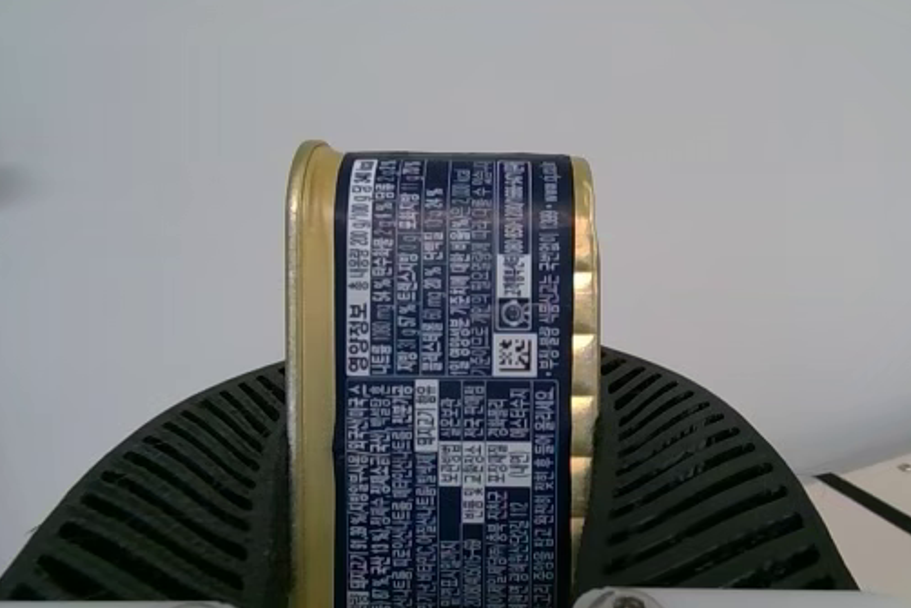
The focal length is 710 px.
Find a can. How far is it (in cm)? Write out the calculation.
Pixel: (445, 269)
Opposite edges: (289, 417), (596, 417)
Span in pixels = 596 - 289 = 307 px
Physical span: about 4.5 cm
Depth = focal length * physical span / span in pixels = 710 * 4.5 / 307 = 10.4 cm
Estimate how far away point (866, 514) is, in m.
0.67
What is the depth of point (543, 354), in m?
0.10
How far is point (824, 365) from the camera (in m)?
0.76
